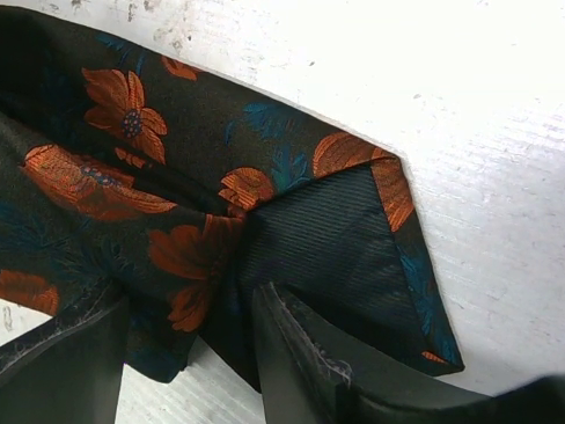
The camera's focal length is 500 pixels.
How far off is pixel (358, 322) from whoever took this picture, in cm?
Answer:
About 13.8 centimetres
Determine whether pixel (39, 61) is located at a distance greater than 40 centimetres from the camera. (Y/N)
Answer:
N
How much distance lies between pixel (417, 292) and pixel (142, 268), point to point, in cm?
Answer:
About 7.1 centimetres
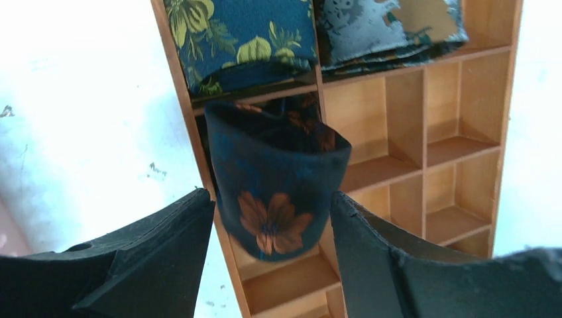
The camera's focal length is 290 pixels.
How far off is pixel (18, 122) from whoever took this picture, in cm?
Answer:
About 18.4 centimetres
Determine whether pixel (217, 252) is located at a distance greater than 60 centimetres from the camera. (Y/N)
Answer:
N
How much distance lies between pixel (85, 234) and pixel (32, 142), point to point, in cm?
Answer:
About 7.6 centimetres
